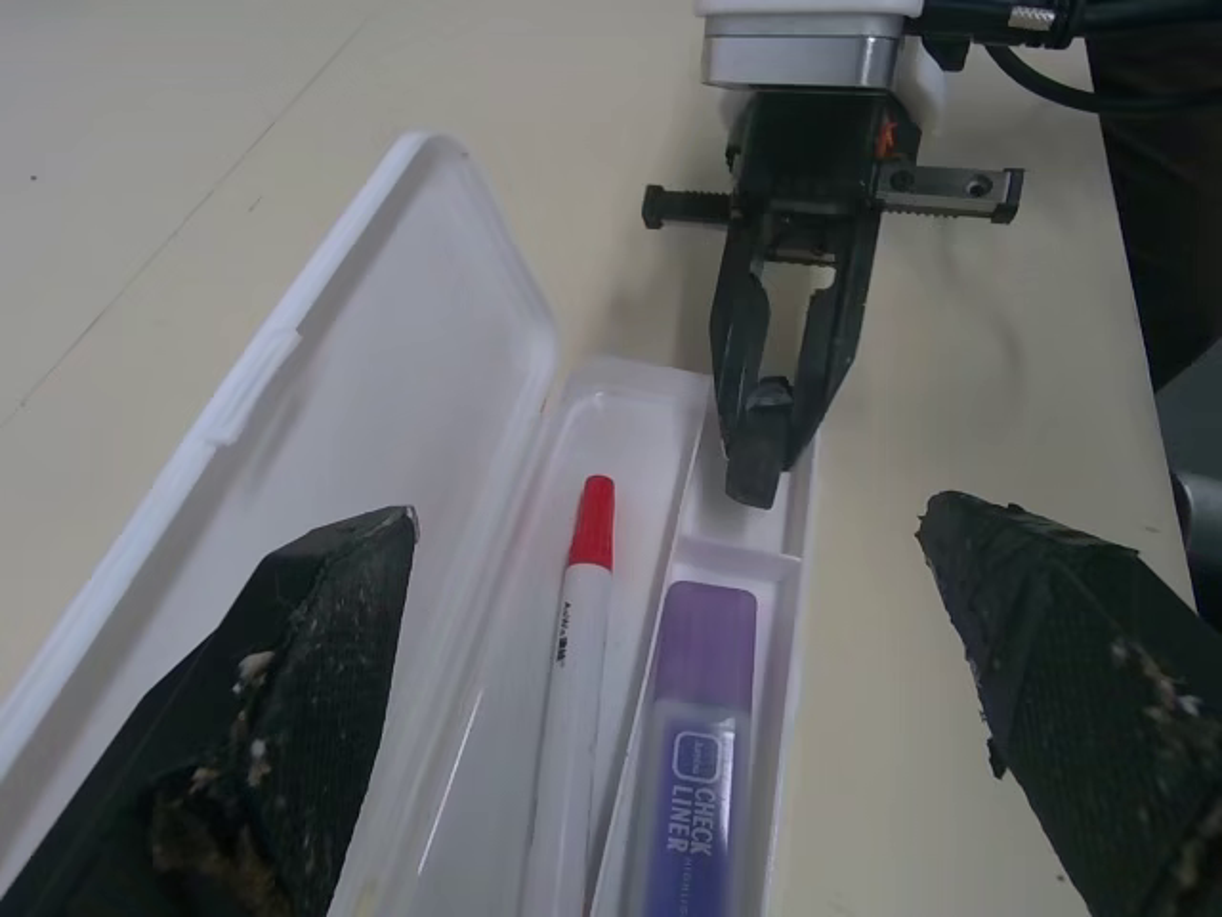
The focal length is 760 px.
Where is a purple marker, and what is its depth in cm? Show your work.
Pixel: (690, 822)
Opposite edges: (644, 747), (746, 754)
Size in pixels = sqrt((746 - 644)**2 + (754 - 747)**2) = 102 px
Actual size ~ 2.6 cm
Distance = focal length * actual size / size in pixels = 760 * 2.6 / 102 = 19.4 cm
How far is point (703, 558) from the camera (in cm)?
22.5
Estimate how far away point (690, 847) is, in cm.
17.7
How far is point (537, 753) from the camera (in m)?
0.197
